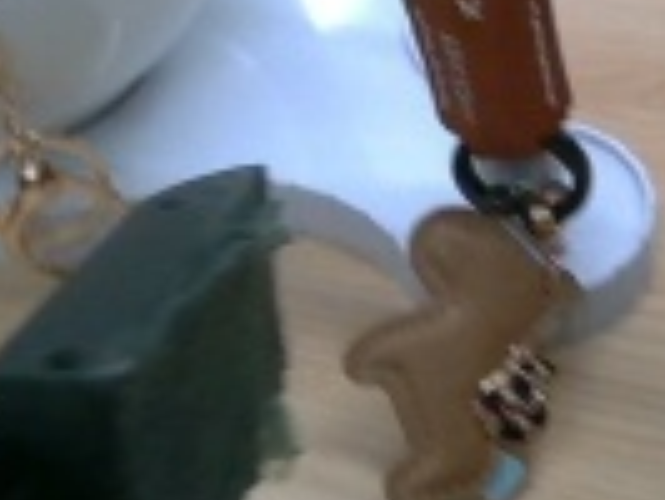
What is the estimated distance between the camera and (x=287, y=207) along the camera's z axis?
26.4cm

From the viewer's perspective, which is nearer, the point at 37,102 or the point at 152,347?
the point at 152,347

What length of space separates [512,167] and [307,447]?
0.229 feet

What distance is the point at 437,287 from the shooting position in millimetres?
208

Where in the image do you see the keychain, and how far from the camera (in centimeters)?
(477, 82), 18.6 centimeters

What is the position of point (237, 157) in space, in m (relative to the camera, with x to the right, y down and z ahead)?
(-0.022, -0.022, 0.269)

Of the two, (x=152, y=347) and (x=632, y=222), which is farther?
(x=632, y=222)

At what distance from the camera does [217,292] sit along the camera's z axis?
84 mm

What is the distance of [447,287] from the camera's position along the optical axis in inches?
8.16

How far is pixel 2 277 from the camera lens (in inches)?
10.83

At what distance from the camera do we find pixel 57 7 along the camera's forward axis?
0.771ft

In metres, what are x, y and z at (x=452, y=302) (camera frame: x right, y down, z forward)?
(0.023, 0.010, 0.206)

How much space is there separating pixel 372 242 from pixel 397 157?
0.023m

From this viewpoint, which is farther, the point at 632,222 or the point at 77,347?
the point at 632,222

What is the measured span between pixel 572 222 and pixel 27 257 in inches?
4.84

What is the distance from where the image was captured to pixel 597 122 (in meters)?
0.274

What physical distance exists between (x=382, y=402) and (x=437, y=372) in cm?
2.8

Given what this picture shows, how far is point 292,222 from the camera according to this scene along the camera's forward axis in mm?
266
